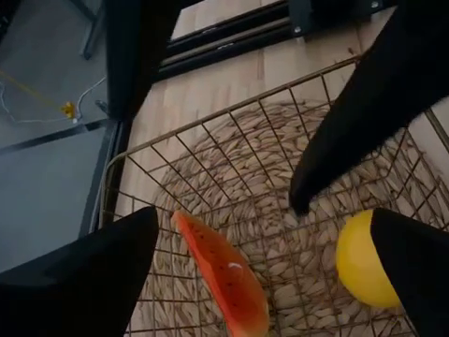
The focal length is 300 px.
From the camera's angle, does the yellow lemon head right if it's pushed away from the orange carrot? yes
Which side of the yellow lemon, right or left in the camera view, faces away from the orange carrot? right
